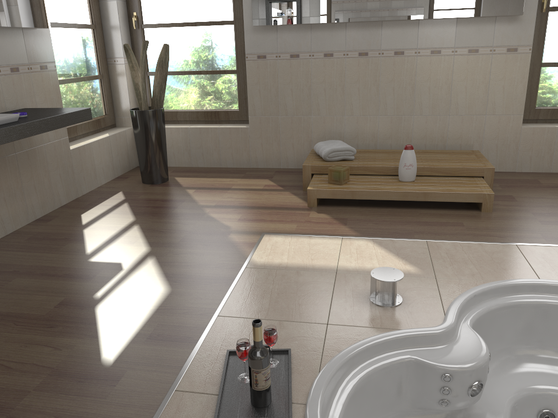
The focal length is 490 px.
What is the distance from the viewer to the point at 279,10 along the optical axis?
418 cm

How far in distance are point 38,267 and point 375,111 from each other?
9.91 feet

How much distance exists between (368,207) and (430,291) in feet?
4.16

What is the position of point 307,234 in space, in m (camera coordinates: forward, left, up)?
(3.06, -0.18, -0.16)

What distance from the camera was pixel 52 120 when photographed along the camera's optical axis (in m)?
2.88

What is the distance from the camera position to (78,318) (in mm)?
2192

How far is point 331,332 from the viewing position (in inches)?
79.9

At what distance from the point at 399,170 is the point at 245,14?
2000 millimetres

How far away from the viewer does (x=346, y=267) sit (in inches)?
102

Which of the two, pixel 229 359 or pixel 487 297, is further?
pixel 487 297

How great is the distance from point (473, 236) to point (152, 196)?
2.43 metres

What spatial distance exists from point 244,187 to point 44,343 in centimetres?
233

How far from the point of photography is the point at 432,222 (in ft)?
10.5

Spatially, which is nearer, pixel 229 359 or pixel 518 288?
pixel 229 359

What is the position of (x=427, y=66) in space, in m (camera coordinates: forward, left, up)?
(4.19, -1.27, 1.22)

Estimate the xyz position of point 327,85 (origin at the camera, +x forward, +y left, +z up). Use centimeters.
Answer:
(439, -44, 111)

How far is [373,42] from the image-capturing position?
4.20 m

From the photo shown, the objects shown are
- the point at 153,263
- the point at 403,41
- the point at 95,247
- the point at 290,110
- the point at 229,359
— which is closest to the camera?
the point at 229,359

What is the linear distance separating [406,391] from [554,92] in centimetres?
342

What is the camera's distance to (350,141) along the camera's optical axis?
451cm

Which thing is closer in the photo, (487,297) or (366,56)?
(487,297)

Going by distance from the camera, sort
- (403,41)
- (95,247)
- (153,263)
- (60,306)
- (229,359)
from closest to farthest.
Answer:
(229,359) → (60,306) → (153,263) → (95,247) → (403,41)

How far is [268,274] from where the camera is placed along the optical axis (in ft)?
8.39
